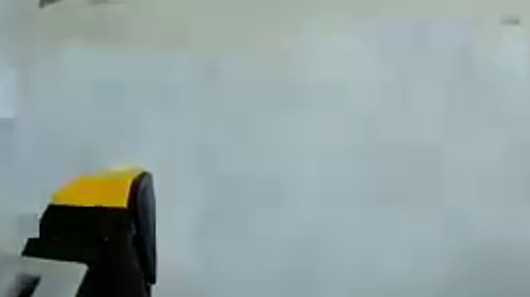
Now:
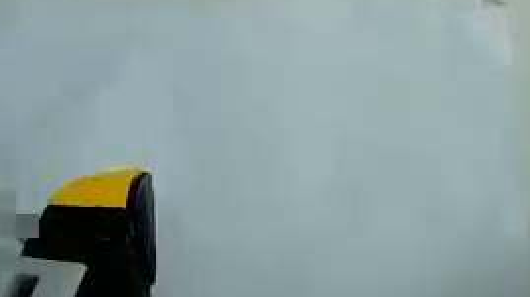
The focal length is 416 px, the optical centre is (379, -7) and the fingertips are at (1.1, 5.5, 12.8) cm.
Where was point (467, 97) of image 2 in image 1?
[484, 116]
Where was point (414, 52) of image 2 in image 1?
[433, 78]
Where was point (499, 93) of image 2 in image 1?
[513, 108]
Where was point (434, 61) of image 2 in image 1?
[452, 85]
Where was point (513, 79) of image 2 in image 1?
[527, 93]
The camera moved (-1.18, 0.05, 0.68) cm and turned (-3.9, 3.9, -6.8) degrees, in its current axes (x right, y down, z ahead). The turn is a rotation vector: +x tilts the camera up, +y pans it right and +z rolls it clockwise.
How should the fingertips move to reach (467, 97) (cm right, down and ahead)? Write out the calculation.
Match in image 1: (484, 116)
Lens distortion: small
Without the rotation = (484, 116) rotated by (3.9, -3.9, 6.8) degrees = (440, 94)
Parallax in x = 440 − 467 = -27 px
Pixels from centre = 440 − 379 = 61 px
Depth = (focal length × move right − pixels from centre × move ahead) / parallax = (416 × (-1.18) − 61 × 0.68) / (-27) = (-490.88 − 41.48) / (-27) = -532.36 / (-27) = 19.7 cm
Right of the camera ≈ 4.4 cm
Down from the camera ≈ 5.1 cm
From the fingertips = (right, down, depth) − fingertips = (4.4, 5.1, 19.7) − (1.1, 5.5, 12.8) = (3.3, -0.4, 6.9) cm
If I closed now, would that point be between the fingertips? no
